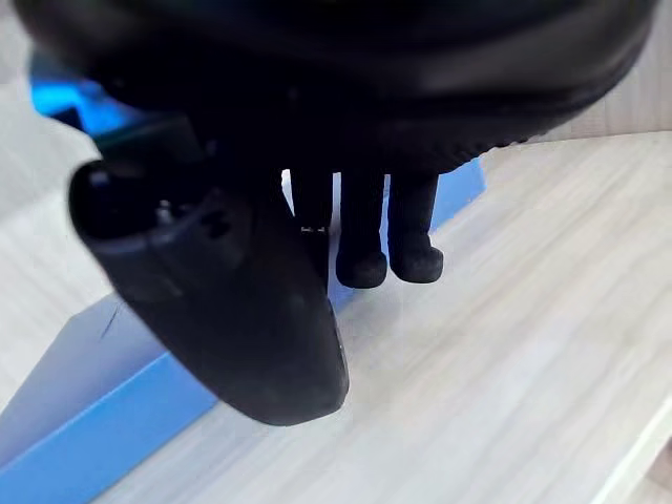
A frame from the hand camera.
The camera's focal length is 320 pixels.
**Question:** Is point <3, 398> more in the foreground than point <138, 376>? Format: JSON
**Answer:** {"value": false}

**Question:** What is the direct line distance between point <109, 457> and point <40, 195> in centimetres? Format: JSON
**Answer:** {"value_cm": 25.9}

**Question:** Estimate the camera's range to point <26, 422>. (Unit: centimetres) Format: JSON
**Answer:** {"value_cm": 13.5}

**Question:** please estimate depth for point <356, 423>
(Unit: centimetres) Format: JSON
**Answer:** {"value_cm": 10.8}

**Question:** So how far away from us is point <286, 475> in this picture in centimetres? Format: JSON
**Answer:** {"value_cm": 10.5}

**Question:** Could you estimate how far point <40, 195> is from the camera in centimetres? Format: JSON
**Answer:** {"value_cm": 27.4}

